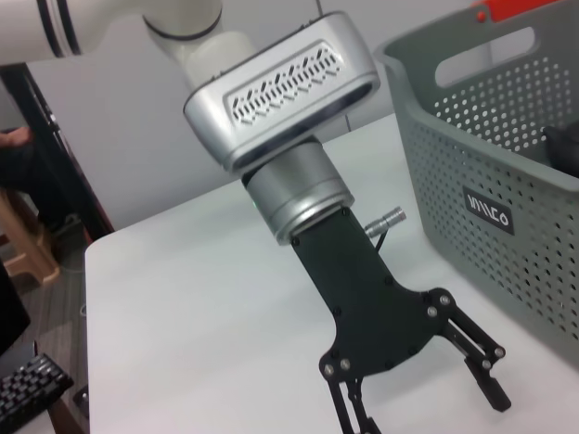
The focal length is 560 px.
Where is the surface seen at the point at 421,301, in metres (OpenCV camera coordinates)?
(0.080, 0.051, 0.338)

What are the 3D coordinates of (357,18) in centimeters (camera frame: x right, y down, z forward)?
(9.7, -28.3, 80.5)

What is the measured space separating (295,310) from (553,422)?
0.793 ft

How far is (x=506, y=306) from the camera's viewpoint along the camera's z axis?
43.8cm

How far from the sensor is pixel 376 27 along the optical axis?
818 millimetres

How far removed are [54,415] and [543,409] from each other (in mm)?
704

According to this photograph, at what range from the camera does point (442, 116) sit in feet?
1.819

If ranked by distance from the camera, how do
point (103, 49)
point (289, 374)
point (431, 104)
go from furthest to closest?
point (103, 49), point (431, 104), point (289, 374)

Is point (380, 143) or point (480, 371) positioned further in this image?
point (380, 143)

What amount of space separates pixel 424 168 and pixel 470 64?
48.1 centimetres

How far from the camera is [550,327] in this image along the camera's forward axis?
38.9 cm

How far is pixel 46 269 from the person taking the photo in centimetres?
227.4

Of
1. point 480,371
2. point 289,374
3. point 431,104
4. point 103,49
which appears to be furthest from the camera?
point 103,49

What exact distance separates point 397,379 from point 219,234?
1.129 feet

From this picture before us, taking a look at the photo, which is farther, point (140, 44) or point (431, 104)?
point (140, 44)

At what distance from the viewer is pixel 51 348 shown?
6.180 feet

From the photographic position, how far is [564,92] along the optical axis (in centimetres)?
58.1

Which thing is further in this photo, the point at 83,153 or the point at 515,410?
the point at 83,153

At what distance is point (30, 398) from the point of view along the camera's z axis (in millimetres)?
827

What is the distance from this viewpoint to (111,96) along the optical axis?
0.770 meters

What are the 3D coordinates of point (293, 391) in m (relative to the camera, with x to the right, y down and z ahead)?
(0.003, 0.138, 0.445)

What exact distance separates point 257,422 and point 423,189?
0.242 metres

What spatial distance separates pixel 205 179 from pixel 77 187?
16.55 inches
